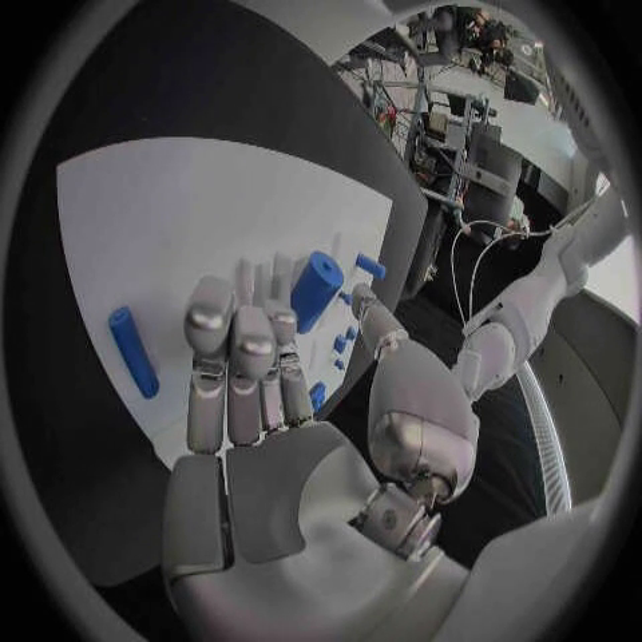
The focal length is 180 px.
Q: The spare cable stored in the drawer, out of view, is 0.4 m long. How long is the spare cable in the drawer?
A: 0.4 m
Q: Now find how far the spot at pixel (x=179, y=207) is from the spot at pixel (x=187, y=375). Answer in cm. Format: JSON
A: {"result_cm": 10.3}
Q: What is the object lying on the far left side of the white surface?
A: a blue cylinder
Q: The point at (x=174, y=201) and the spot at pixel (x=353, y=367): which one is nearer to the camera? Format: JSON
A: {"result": "point at (x=174, y=201)"}
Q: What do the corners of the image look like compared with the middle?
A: dark, with heavy vignetting
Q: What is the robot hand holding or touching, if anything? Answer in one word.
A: nothing
